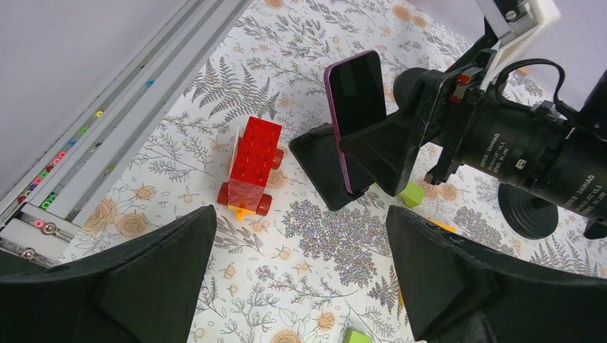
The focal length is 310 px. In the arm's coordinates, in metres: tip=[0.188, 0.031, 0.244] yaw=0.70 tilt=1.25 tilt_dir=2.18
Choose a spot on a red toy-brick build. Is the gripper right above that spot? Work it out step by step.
Red toy-brick build: pixel (252, 161)
Where the gripper would land: (245, 258)
Offset right in the picture: about -0.013 m (measured parallel to the ground, though from here the point appears right of the landing spot)
Offset up in the picture: about 0.071 m
Picture right, in the arm's axes = (cos(yaw), sin(yaw)) = (cos(0.70), sin(0.70)) = (0.765, 0.644)
Picture up, in the arm's axes = (-sin(yaw), cos(yaw)) = (-0.644, 0.765)
Move = offset right * picture right + offset up * picture up = -0.013 * (0.765, 0.644) + 0.071 * (-0.644, 0.765) = (-0.056, 0.046) m
Goal = tip + move = (0.188, 0.031) + (-0.056, 0.046) = (0.132, 0.077) m
Distance to move = sqrt((-0.056)^2 + 0.046^2) = 0.072 m
Lined up (within 0.02 m)? 0.072 >= 0.02, so no
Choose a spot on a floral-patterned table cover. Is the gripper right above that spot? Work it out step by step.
Floral-patterned table cover: pixel (179, 106)
Where the gripper would land: (245, 258)
Offset right in the picture: about -0.100 m
Offset up in the picture: about 0.190 m
Picture right, in the arm's axes = (cos(yaw), sin(yaw)) = (cos(0.70), sin(0.70)) = (0.765, 0.644)
Picture up, in the arm's axes = (-sin(yaw), cos(yaw)) = (-0.644, 0.765)
Move = offset right * picture right + offset up * picture up = -0.100 * (0.765, 0.644) + 0.190 * (-0.644, 0.765) = (-0.199, 0.081) m
Goal = tip + move = (0.188, 0.031) + (-0.199, 0.081) = (-0.011, 0.112) m
Distance to move = sqrt((-0.199)^2 + 0.081^2) = 0.215 m
Lined up (within 0.02 m)? 0.215 >= 0.02, so no
